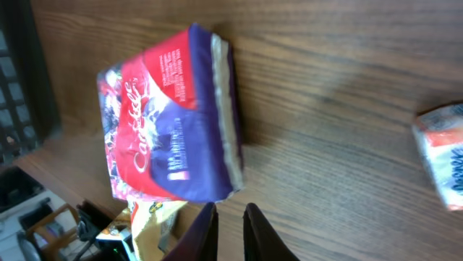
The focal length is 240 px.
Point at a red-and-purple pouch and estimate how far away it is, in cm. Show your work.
Location: (166, 90)
Edges: (162, 42), (177, 200)
Apparent size = √((177 - 162)² + (200 - 42)²) = 159 px
Actual size ≈ 11.6 cm
Distance from the camera = focal length · actual size / apparent size = 240 · 11.6 / 159 = 17.5 cm
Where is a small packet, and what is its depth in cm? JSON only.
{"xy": [438, 126], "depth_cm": 13.8}
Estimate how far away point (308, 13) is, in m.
0.16
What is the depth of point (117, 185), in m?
0.21
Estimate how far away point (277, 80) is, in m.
0.19
